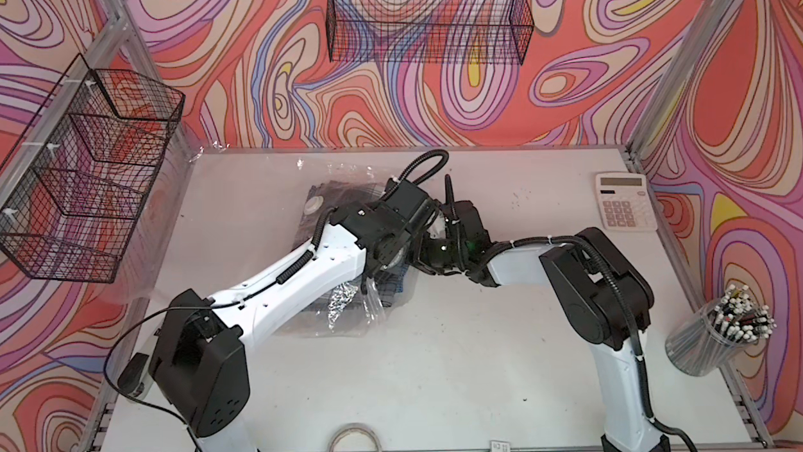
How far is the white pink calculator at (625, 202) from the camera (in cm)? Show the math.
Physical span ≈ 12.5 cm
Endpoints: (599, 206), (651, 197)
Apparent span = √((651 − 599)² + (206 − 197)²) = 53 px
Focal length ≈ 470 px
Depth = focal length × physical span ÷ apparent span = 470 × 12.5 ÷ 53 = 110.8 cm
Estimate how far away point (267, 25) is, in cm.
100.7
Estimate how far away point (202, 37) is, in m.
1.020
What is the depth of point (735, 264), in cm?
90.7
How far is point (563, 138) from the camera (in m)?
1.253
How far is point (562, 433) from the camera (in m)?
0.809
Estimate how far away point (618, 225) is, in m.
1.067
